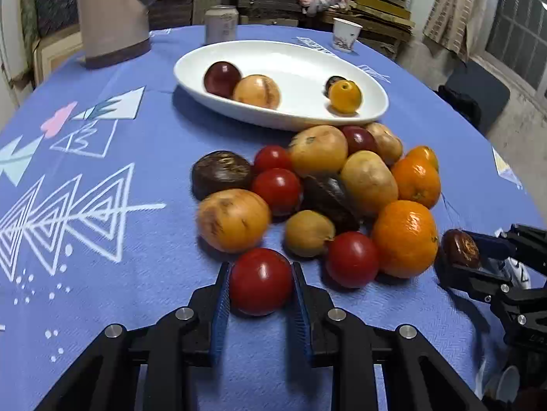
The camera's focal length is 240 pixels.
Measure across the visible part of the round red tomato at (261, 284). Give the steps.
Physical size ≈ 3.2 cm
Edge pixels: (261, 247), (261, 315)
Size in pixels = 315 - 247 = 68 px
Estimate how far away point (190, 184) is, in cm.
16.8
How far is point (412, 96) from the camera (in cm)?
35.7
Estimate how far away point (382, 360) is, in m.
0.064
